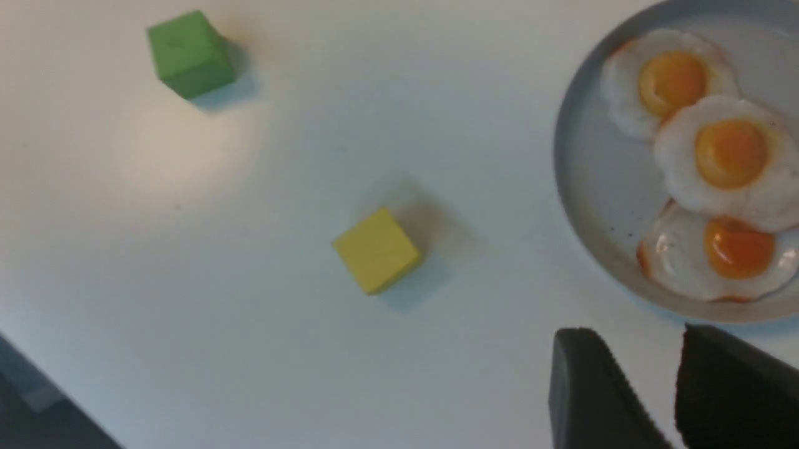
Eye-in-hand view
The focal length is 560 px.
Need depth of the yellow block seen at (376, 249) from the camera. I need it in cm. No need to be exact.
30 cm
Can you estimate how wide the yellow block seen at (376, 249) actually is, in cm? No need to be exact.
4 cm
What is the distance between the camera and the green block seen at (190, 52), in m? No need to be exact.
0.33 m
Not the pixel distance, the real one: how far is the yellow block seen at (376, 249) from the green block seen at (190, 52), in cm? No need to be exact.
16 cm
